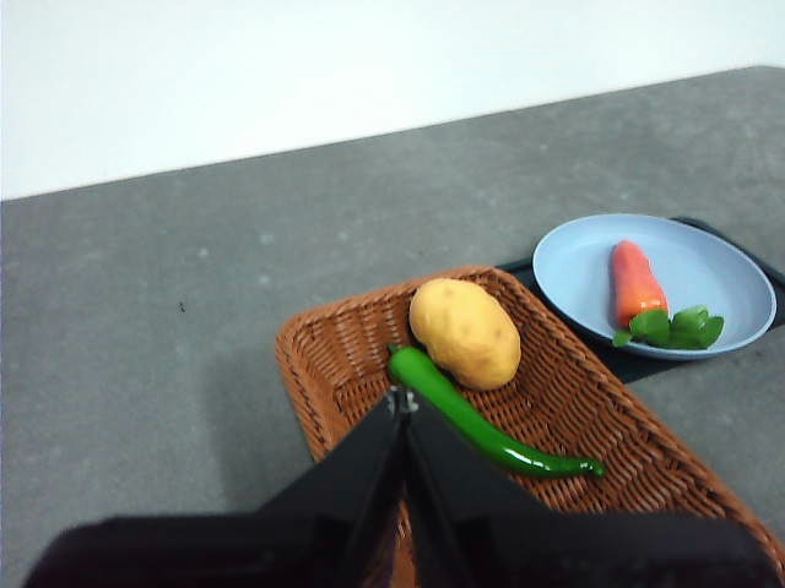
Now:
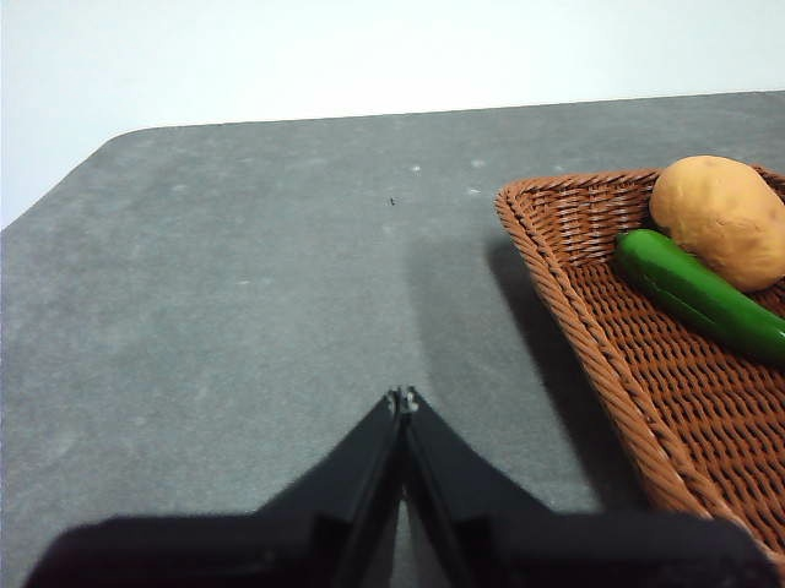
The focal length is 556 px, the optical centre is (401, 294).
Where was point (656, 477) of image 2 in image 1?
out of view
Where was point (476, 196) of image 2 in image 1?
[267, 287]
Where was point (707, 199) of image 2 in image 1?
[447, 328]
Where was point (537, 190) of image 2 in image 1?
[314, 323]
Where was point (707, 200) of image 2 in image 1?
[447, 329]
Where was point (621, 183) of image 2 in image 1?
[385, 301]
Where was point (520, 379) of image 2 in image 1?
hidden
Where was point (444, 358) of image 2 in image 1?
hidden
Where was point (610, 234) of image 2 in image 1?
[384, 343]
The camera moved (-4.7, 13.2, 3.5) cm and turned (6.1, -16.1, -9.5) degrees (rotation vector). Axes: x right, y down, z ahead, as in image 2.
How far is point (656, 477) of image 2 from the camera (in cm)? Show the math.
In image 1: out of view, so can't triangulate
Depth by eye ≈ 18.0 cm
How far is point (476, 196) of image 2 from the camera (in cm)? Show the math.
In image 1: (267, 287)
Lens distortion: small
With the camera's turn undone = (267, 287) rotated by (-6.1, 16.1, 9.5) degrees = (423, 337)
Parallax in y = 337 - 196 = 141 px
Pixels from centre = 337 - 294 = 43 px
Depth = (focal length × move down - pixels from centre × move ahead) / parallax = (556 × 13.2 - 43 × 3.5) / 141 = (7339.2 - 150.5) / 141 = 7188.7 / 141 = 51.0 cm
